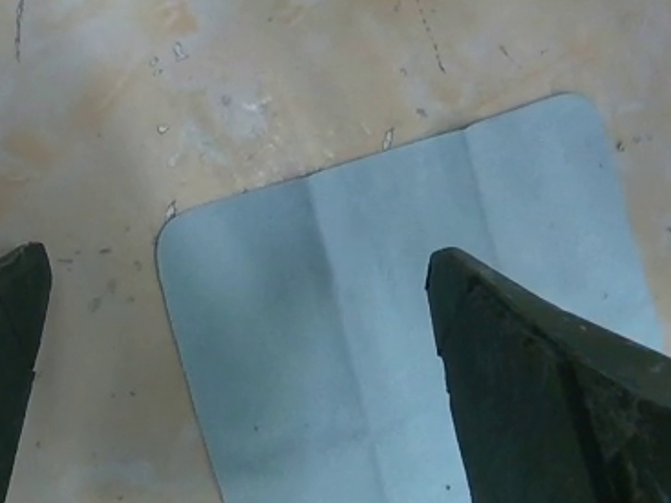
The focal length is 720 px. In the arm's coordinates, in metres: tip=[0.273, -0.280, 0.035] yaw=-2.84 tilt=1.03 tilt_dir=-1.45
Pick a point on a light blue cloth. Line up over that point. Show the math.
Light blue cloth: pixel (291, 282)
Spot straight below the gripper: (214, 267)
Error right in the picture ≈ 0.020 m
Error up in the picture ≈ -0.003 m
Picture right, in the arm's axes = (cos(yaw), sin(yaw)) = (cos(-2.84), sin(-2.84)) = (-0.955, -0.297)
Picture up, in the arm's axes = (-sin(yaw), cos(yaw)) = (0.297, -0.955)
Move = error right × picture right + error up × picture up = 0.020 × (-0.955, -0.297) + (-0.003) × (0.297, -0.955) = (-0.020, -0.003) m
Goal = tip + move = (0.273, -0.280) + (-0.020, -0.003) = (0.253, -0.283) m
Distance to move = √((-0.020)² + (-0.003)²) = 0.02022 m
Lined up already (within 0.02 m)? 0.02022 ≥ 0.02, so no
